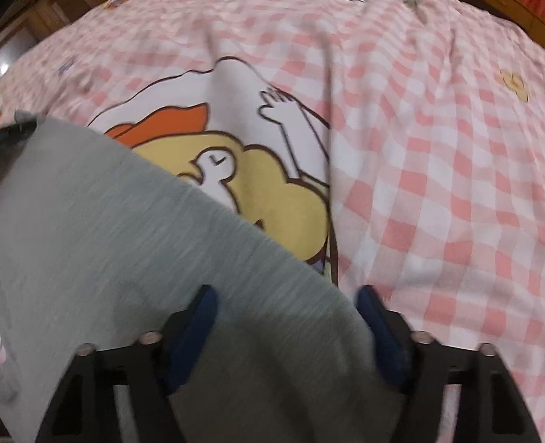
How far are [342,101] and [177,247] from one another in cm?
12.0

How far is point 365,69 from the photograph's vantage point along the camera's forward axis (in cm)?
13.8

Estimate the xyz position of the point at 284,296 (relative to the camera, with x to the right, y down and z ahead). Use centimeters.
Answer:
(0.4, 2.9, 9.2)

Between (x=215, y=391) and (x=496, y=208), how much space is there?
18.5 centimetres

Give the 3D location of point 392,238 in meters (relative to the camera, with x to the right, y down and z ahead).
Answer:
(0.057, 0.008, 0.107)

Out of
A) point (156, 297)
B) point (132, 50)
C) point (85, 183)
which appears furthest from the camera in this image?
point (132, 50)

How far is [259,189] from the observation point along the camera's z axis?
0.404 ft

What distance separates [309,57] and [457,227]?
0.15 metres

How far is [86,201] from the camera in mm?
124

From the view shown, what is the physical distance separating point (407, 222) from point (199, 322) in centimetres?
10.5

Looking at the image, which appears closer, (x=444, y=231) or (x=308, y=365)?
(x=308, y=365)

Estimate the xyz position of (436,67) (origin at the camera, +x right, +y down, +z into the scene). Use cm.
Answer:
(14.4, -14.1, 15.1)

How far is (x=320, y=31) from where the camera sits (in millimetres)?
157

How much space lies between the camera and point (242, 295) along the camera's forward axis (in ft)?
0.32

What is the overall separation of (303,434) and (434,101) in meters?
0.22

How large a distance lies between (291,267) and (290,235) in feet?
0.07

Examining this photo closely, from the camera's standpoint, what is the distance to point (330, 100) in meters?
0.13

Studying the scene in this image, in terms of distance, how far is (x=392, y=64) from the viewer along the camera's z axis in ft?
0.48

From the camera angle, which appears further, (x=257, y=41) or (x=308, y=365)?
(x=257, y=41)

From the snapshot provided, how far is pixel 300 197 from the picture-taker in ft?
0.38

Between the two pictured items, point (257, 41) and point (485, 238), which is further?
point (257, 41)

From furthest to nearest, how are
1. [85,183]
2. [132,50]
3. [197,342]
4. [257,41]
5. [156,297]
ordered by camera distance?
[132,50] → [257,41] → [85,183] → [156,297] → [197,342]

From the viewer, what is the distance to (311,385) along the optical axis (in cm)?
8.1
